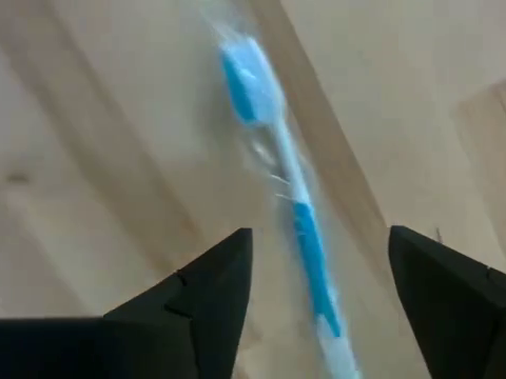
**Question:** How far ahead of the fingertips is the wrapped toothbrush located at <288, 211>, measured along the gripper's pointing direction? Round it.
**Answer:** 4 cm.

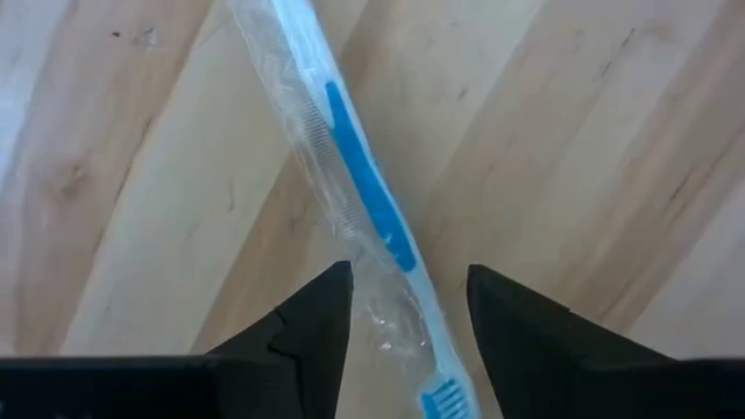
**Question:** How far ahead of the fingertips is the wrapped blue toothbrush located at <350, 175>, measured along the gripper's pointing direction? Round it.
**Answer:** 2 cm.

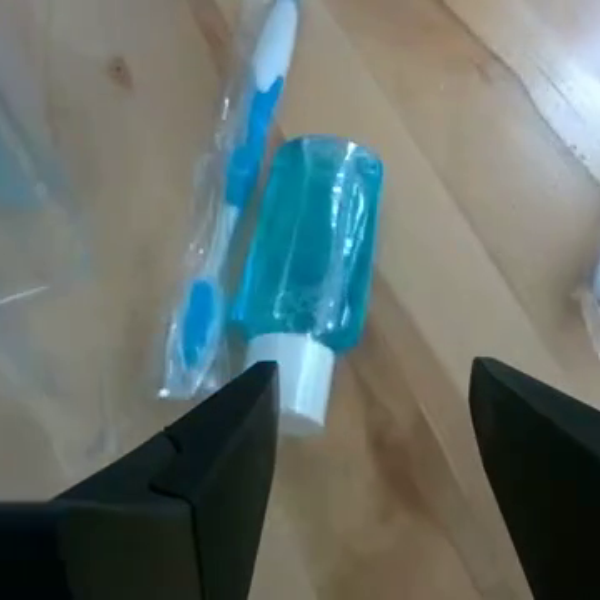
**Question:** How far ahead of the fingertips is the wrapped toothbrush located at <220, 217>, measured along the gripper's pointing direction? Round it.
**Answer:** 7 cm.

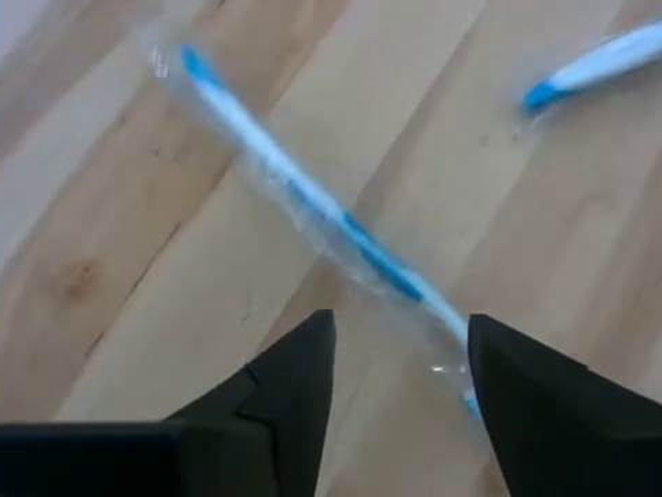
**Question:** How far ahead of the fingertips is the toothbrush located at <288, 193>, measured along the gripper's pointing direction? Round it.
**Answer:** 6 cm.

